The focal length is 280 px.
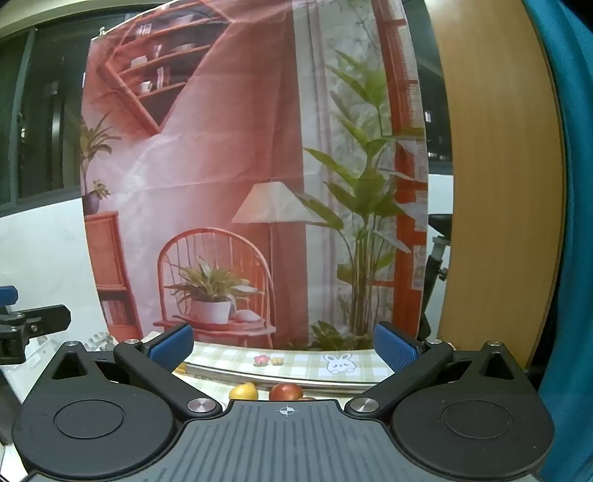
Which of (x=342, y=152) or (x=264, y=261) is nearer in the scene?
(x=342, y=152)

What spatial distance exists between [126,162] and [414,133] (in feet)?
3.12

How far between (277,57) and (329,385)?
2.978ft

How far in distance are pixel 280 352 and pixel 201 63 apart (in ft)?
3.02

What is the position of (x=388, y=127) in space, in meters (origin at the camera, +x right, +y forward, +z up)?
(0.312, 0.724, 0.395)

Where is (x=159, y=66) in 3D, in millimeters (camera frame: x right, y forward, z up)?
(-431, 705, 661)

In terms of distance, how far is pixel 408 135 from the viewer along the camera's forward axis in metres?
0.72

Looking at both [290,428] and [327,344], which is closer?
[290,428]

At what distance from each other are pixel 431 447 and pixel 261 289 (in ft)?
2.82

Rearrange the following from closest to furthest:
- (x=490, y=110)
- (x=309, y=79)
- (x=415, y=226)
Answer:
1. (x=490, y=110)
2. (x=309, y=79)
3. (x=415, y=226)

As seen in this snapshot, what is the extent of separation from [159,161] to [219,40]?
1.488 ft

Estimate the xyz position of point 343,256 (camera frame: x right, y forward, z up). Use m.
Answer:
(0.177, 0.838, 0.009)

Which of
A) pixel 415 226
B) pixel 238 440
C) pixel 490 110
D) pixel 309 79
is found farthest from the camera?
pixel 415 226

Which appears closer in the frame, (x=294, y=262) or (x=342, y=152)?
(x=342, y=152)

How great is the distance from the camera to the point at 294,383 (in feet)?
1.82

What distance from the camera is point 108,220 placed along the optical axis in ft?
2.82

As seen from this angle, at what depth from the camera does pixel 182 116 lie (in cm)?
75.7

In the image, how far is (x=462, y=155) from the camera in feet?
1.82

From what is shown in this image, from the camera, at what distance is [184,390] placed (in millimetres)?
62

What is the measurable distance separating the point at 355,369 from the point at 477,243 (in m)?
0.44

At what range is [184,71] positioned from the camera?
0.71 metres

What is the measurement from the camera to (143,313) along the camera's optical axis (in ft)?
3.12

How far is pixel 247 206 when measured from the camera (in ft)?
2.69
